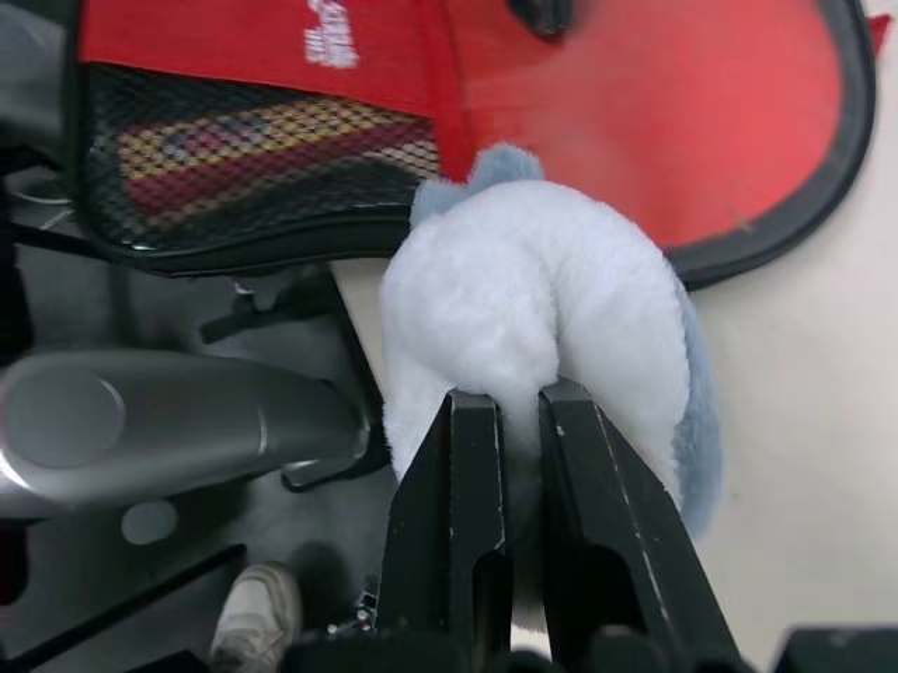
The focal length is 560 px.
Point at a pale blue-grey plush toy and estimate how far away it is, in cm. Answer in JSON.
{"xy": [522, 283], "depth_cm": 9.0}
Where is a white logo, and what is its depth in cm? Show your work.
Position in the image: (329, 41)
Edges: (305, 34), (351, 34)
Size in pixels = 351 − 305 = 46 px
Actual size ≈ 1.6 cm
Distance from the camera = focal length × actual size ÷ size in pixels = 560 × 1.6 ÷ 46 = 19.5 cm
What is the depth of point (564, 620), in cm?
6.8
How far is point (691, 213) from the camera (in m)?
0.188
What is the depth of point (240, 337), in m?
0.913
